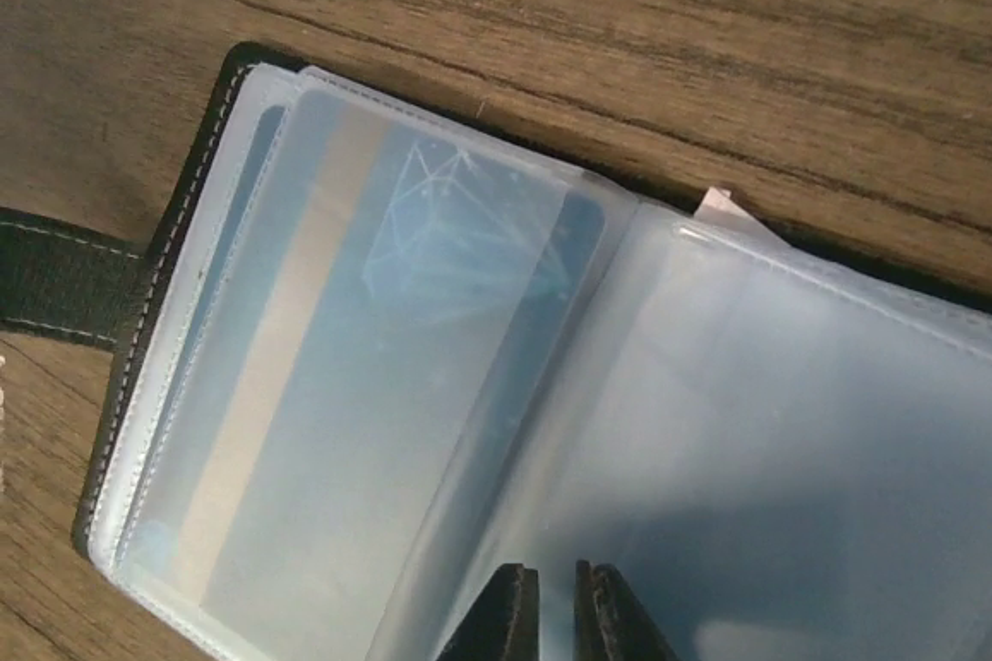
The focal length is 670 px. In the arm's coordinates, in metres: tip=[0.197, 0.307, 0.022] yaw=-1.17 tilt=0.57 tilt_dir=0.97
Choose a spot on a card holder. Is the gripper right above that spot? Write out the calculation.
Card holder: at (420, 360)
Spot straight below the gripper: (557, 604)
Error right in the picture ~ -0.020 m
Error up in the picture ~ 0.035 m
Picture right, in the arm's axes = (cos(yaw), sin(yaw)) = (cos(-1.17), sin(-1.17)) = (0.390, -0.921)
Picture up, in the arm's axes = (-sin(yaw), cos(yaw)) = (0.921, 0.390)
Move = error right * picture right + error up * picture up = -0.020 * (0.390, -0.921) + 0.035 * (0.921, 0.390) = (0.024, 0.032) m
Target = tip + move = (0.197, 0.307) + (0.024, 0.032) = (0.221, 0.339) m
Length of the move = sqrt(0.024**2 + 0.032**2) = 0.040 m
Lined up (within 0.02 m)? 0.040 >= 0.02, so no
